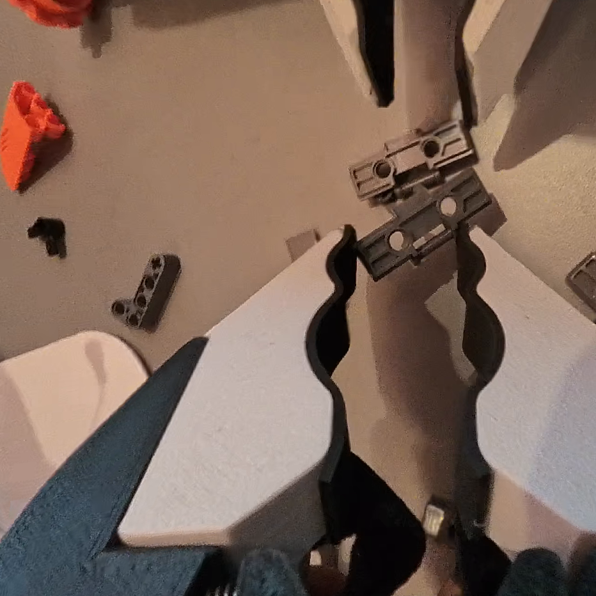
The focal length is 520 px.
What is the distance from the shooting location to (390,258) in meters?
0.131

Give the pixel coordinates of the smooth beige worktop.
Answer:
(218, 98)

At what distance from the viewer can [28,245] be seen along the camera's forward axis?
0.820 ft

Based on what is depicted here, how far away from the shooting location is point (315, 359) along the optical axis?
9.1 centimetres

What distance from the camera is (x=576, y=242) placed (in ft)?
0.427

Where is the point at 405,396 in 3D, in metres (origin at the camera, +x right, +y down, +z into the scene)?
(0.036, 0.031, 0.161)

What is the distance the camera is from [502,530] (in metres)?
0.067

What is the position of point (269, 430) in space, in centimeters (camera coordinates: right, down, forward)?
(-0.3, 1.9, 7.9)

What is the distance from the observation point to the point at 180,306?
207 mm

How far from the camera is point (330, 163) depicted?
0.170 meters

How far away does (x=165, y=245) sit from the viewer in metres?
0.210
